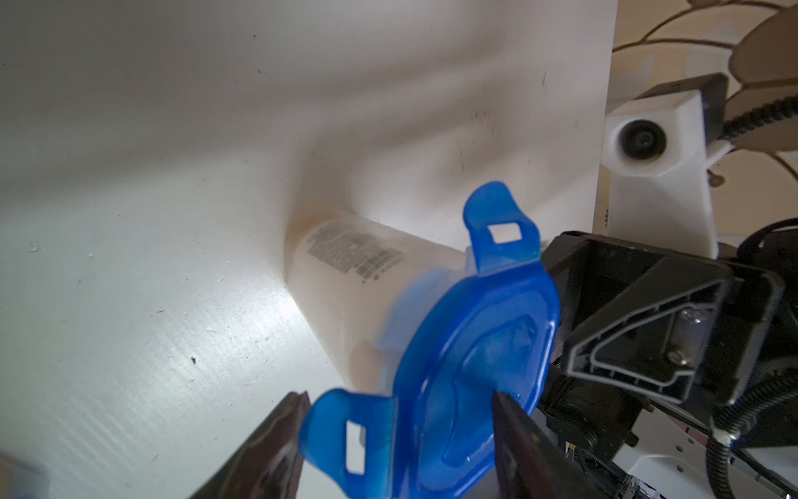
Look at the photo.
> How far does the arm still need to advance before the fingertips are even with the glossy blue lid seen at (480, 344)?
About 0.005 m
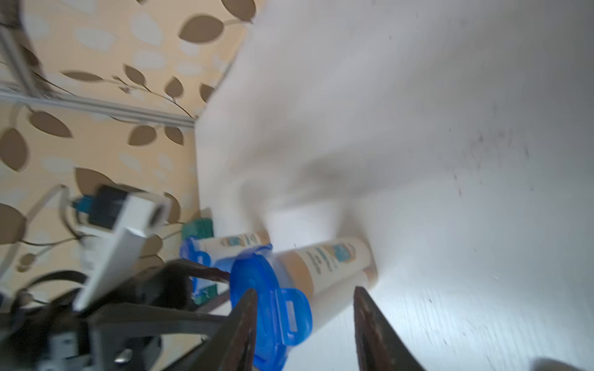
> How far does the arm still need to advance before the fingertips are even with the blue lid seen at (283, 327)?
About 0.035 m
